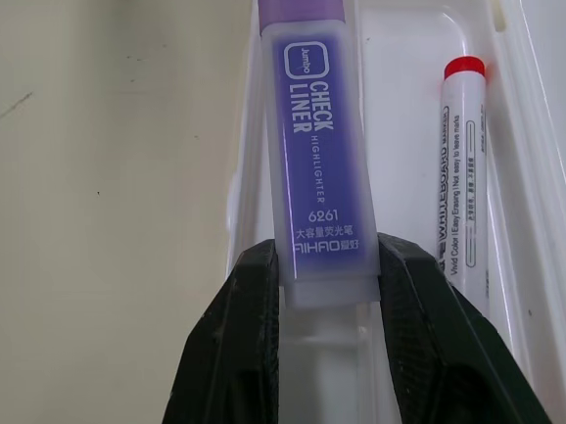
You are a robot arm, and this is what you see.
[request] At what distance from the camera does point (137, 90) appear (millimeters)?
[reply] Roughly 165 millimeters.
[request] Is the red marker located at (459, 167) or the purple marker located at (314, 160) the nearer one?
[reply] Looks like the purple marker.
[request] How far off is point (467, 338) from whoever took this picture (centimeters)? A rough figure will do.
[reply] I'd say 6 centimeters.
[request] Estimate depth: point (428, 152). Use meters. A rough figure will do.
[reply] Depth: 0.15 meters.
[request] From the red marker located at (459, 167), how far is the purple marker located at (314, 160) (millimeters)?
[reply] Roughly 67 millimeters.
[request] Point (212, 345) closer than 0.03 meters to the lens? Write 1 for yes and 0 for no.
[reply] 0
